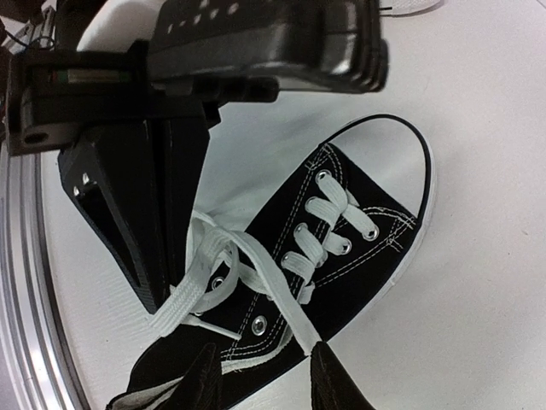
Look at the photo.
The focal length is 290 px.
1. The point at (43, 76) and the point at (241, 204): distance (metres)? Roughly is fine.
0.15
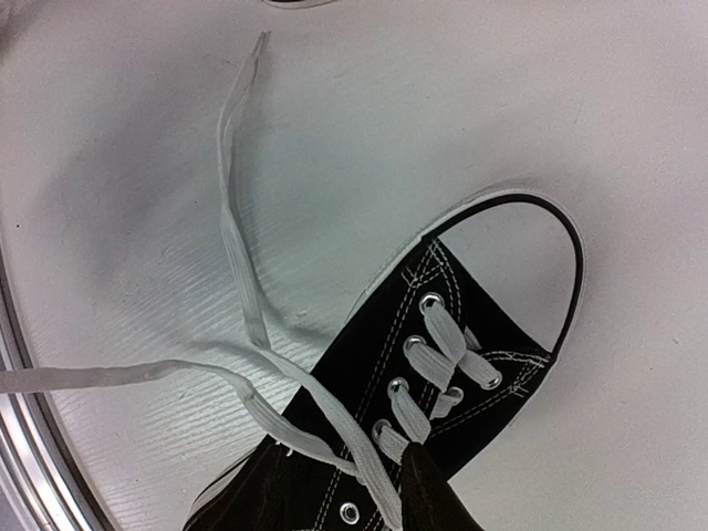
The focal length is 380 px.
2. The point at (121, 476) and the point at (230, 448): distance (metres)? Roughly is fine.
0.09
